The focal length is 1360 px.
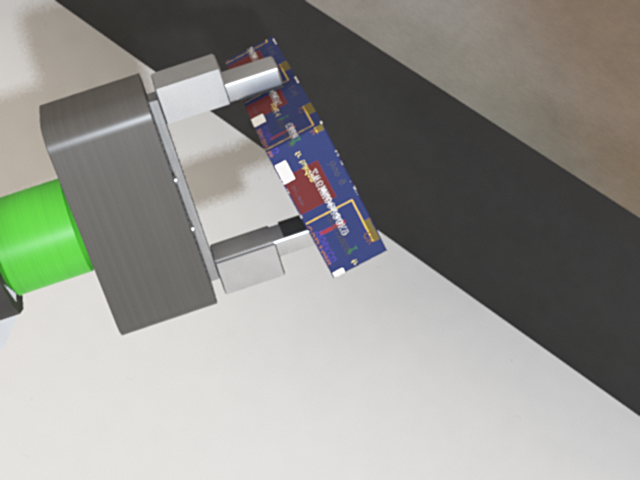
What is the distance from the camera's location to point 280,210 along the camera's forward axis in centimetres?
117.6

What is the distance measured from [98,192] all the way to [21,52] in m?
0.53

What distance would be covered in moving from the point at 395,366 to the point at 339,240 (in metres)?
0.34

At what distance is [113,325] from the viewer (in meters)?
1.12

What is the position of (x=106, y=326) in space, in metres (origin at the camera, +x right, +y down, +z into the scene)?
(-0.176, 0.072, 1.125)

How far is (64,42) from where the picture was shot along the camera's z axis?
1278mm

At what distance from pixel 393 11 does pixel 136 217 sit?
1.51 meters

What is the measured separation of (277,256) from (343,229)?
0.09 meters

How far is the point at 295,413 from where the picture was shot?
108.0 centimetres

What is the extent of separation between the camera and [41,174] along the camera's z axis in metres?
1.20

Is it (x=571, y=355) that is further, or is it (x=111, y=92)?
(x=571, y=355)

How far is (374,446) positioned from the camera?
106.4cm

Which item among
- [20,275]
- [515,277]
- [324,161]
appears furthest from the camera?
[515,277]

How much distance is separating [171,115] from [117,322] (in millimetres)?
133

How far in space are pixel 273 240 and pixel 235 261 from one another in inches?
1.07

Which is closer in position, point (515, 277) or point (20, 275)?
point (20, 275)

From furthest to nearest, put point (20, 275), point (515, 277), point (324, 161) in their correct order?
point (515, 277) > point (20, 275) > point (324, 161)

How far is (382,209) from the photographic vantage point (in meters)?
1.13

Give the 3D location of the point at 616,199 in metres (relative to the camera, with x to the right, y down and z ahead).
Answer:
(0.447, -0.061, 2.049)

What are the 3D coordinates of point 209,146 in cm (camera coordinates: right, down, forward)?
(-9.8, -8.3, 121.3)

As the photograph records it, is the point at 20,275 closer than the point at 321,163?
No

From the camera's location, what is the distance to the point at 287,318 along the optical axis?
3.684 feet

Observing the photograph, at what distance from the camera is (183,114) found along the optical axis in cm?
79.8
